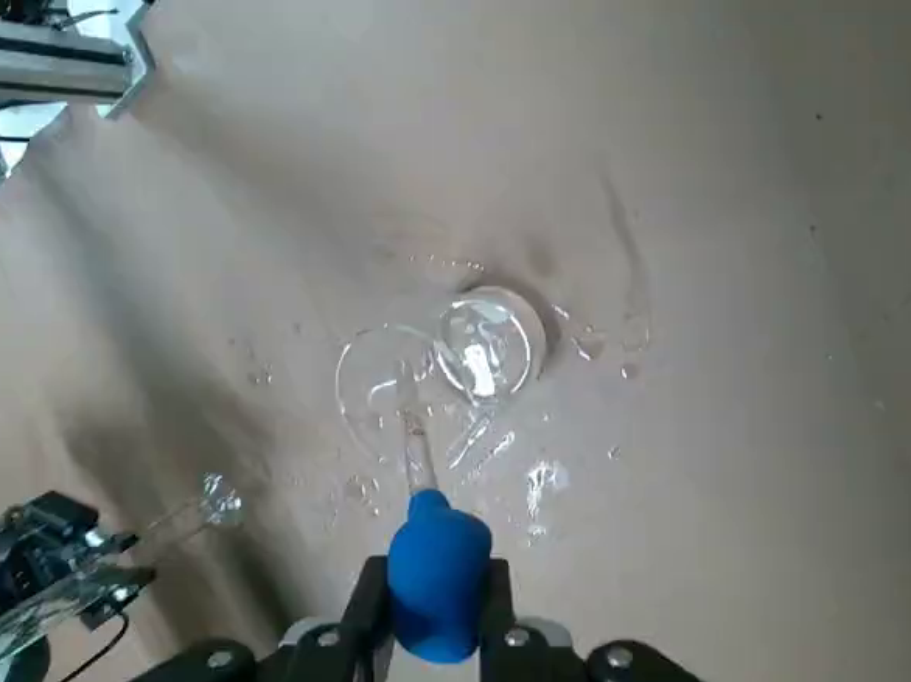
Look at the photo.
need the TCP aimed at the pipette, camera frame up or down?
Up.
